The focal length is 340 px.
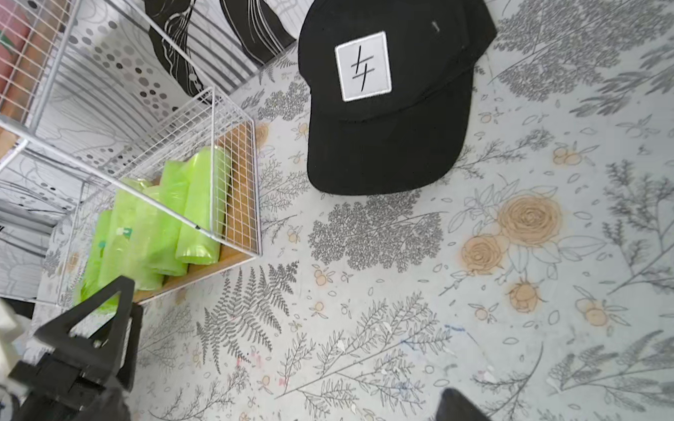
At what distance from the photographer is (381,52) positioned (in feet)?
1.052

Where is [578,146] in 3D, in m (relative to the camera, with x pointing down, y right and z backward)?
(-0.045, 0.179, -0.292)

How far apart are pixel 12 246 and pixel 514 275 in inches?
36.50

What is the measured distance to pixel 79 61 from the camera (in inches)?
18.10

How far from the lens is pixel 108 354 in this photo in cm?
24.7

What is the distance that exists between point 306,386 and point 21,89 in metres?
0.311

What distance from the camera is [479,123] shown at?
1.086 feet

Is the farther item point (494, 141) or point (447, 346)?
point (494, 141)

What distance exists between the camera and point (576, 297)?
0.848 feet

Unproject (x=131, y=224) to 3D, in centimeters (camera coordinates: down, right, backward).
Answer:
(1.9, -29.3, -43.7)

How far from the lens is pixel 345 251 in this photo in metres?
0.343

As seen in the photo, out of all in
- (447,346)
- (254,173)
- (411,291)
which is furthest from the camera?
(254,173)

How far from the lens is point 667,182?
263 millimetres

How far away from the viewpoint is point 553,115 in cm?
30.7

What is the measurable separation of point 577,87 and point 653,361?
0.190 m

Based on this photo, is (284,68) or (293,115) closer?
(293,115)

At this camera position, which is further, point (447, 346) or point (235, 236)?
point (235, 236)

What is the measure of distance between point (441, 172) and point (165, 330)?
376mm

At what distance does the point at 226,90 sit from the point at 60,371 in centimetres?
45.8

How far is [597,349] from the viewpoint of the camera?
24.5cm

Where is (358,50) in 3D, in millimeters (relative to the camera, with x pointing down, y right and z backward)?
(-140, 17, -325)

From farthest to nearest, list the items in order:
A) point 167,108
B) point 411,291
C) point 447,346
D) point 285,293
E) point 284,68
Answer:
point 167,108 > point 284,68 > point 285,293 > point 411,291 > point 447,346

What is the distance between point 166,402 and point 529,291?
0.389m
